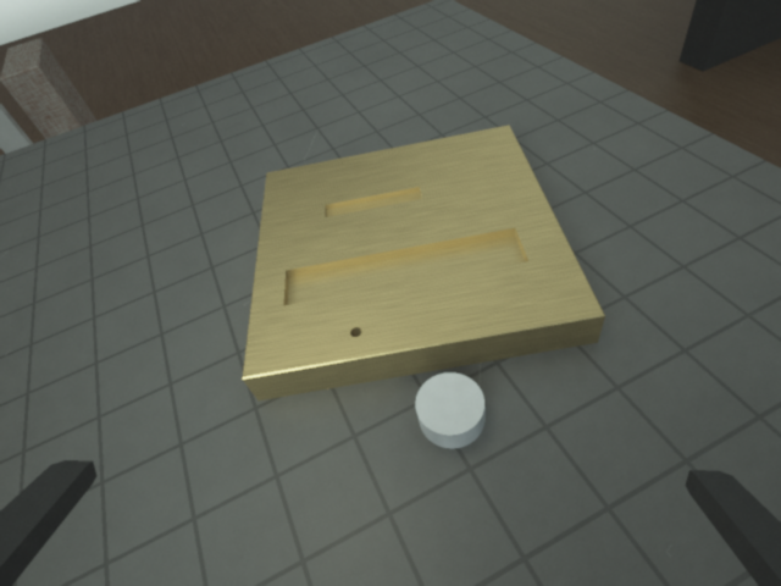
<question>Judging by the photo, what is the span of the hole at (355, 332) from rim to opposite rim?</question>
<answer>0.5 cm</answer>
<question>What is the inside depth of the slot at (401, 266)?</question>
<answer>0.5 cm</answer>
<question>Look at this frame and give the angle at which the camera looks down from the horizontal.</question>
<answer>48°</answer>
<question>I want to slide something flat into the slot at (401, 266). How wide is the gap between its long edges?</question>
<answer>2.3 cm</answer>
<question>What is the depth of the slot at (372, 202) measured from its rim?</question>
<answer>0.3 cm</answer>
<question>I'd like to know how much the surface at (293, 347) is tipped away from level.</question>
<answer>0°</answer>
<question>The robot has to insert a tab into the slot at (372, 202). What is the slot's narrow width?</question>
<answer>1.1 cm</answer>
